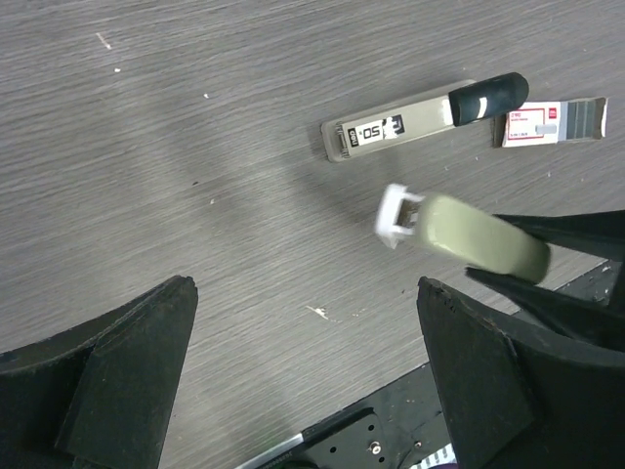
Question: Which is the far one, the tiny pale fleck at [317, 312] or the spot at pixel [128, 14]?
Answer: tiny pale fleck at [317, 312]

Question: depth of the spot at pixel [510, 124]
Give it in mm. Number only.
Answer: 341

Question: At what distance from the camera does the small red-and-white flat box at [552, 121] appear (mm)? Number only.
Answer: 357

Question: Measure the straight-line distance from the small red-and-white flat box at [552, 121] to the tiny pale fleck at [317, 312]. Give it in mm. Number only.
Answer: 281

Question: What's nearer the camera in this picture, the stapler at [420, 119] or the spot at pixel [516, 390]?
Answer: spot at pixel [516, 390]

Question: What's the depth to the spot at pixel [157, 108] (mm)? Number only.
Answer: 253

